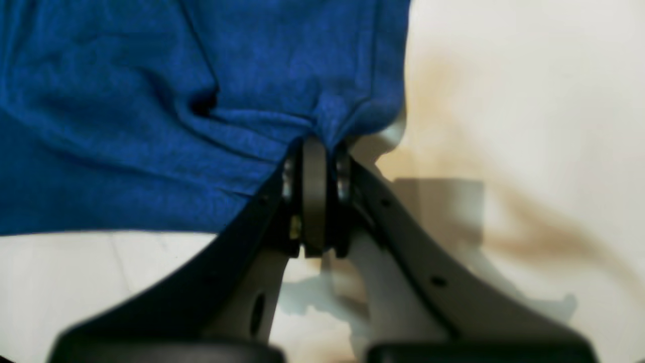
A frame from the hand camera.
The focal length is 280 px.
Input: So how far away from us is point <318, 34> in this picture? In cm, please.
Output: Somewhere near 12.6 cm.
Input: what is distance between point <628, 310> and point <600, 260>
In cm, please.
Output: Looks like 3.1 cm.
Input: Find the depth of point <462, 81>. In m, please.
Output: Roughly 0.125 m from the viewpoint.
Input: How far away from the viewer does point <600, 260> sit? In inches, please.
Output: Approximately 5.1 in.
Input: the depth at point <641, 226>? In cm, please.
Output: It's 12.3 cm away.
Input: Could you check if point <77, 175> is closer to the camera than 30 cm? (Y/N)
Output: Y
